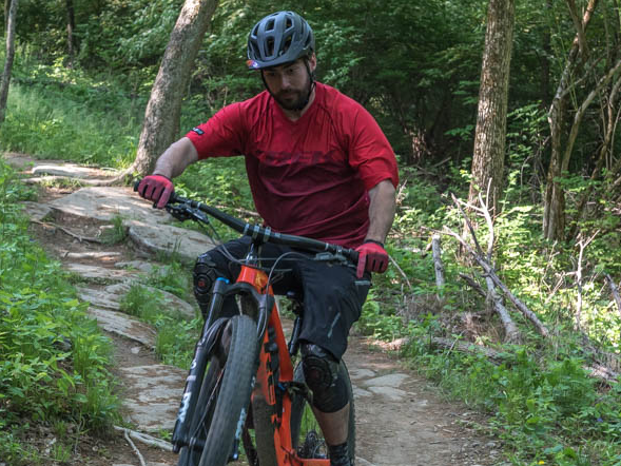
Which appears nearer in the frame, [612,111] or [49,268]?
[49,268]

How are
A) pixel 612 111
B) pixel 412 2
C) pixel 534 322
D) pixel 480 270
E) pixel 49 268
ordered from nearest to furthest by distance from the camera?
1. pixel 49 268
2. pixel 534 322
3. pixel 480 270
4. pixel 612 111
5. pixel 412 2

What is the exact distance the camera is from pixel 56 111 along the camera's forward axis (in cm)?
1715

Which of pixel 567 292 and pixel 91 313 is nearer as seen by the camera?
pixel 91 313

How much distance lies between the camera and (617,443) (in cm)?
576

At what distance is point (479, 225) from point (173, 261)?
3942mm

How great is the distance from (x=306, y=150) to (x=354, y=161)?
0.21 m

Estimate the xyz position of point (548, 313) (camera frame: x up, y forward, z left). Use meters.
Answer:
(-0.78, 9.47, -2.31)

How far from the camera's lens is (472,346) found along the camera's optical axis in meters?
8.39

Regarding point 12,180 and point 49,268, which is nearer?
point 49,268

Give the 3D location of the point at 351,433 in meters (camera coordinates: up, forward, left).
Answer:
(-0.88, 4.26, -0.18)

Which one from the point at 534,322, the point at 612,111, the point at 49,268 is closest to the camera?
the point at 49,268

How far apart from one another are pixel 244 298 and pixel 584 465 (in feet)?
9.07

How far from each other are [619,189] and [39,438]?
37.9 ft

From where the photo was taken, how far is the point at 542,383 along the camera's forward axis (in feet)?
23.0

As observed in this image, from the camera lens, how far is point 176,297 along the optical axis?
905cm

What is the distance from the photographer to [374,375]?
319 inches

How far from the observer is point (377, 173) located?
13.0 feet

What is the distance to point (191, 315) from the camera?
856 centimetres

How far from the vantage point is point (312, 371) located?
3.89 meters

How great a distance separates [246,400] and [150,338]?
14.6 feet

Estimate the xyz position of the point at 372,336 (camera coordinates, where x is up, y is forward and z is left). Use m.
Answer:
(-0.99, 9.30, -0.59)

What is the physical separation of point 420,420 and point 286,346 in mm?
3432
